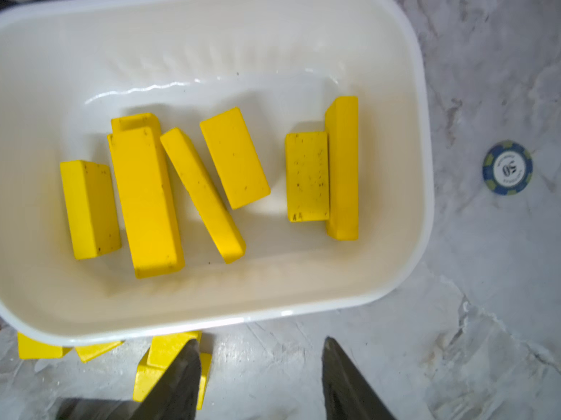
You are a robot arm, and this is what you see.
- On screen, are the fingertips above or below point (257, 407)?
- above
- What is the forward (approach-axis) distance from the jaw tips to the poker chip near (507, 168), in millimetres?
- 129 millimetres
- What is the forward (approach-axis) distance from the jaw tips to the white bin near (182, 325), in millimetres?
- 27 millimetres
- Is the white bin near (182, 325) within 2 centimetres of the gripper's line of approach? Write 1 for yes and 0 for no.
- 0
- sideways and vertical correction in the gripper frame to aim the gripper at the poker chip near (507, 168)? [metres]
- right: 0.197 metres, up: 0.032 metres
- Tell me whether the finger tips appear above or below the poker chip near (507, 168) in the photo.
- below
